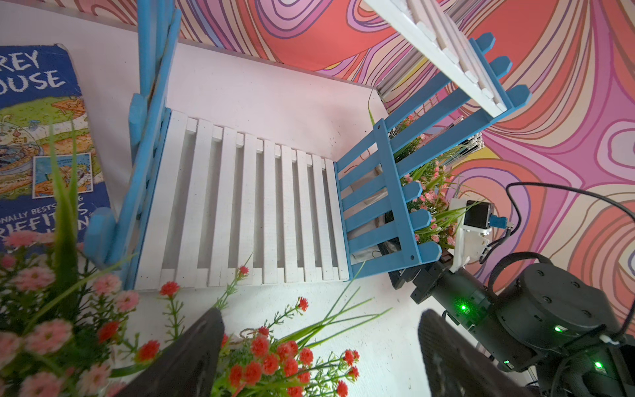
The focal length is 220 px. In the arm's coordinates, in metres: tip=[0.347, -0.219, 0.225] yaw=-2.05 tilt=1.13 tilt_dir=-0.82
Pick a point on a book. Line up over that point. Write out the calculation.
Book: pixel (58, 100)
Going straight down, the gripper lands at: (213, 332)
Gap right in the picture ≈ -0.191 m
Gap up in the picture ≈ 0.181 m
Picture right, in the arm's axes = (cos(yaw), sin(yaw)) = (cos(-2.05), sin(-2.05)) = (-0.461, -0.887)
Picture up, in the arm's axes = (-sin(yaw), cos(yaw)) = (0.887, -0.461)
Move = gap right × picture right + gap up × picture up = -0.191 × (-0.461, -0.887) + 0.181 × (0.887, -0.461) = (0.249, 0.086) m
Target = tip + move = (0.347, -0.219) + (0.249, 0.086) = (0.596, -0.133) m
Distance to move = √(0.249² + 0.086²) = 0.263 m
Lined up already (within 0.02 m)? 0.263 ≥ 0.02, so no
